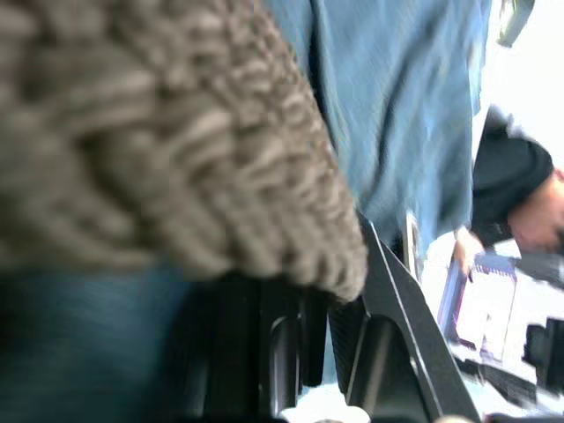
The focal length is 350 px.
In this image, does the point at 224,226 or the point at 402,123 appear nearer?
the point at 224,226

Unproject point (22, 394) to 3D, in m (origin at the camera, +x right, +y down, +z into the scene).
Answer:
(-0.047, 0.034, 0.063)

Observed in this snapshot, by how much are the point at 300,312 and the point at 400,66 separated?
0.127 meters

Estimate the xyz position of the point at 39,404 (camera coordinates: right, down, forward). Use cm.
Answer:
(-4.5, 3.6, 6.4)

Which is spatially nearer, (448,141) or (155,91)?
(155,91)

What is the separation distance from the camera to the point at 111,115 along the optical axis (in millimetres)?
51

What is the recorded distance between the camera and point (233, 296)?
0.066 meters

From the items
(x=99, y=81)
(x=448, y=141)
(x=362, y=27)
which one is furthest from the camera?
(x=448, y=141)

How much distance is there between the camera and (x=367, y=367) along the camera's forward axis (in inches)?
2.48

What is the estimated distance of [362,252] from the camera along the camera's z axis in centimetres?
6.9

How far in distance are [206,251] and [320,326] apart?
0.091ft

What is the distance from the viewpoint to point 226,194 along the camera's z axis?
0.194ft

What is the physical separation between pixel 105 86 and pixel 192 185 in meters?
0.019

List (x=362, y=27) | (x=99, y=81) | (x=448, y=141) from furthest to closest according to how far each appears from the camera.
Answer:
(x=448, y=141)
(x=362, y=27)
(x=99, y=81)

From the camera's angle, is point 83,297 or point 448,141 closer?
point 83,297

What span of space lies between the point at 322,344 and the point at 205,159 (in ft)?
0.145

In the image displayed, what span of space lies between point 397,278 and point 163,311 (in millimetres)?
46

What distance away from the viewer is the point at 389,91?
0.474 feet

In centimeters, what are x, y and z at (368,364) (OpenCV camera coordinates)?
(1.6, 2.8, 6.3)

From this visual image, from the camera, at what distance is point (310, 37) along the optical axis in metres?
0.098

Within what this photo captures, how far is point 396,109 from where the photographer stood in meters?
0.152

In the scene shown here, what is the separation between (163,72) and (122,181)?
18 millimetres

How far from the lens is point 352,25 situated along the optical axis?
0.369ft
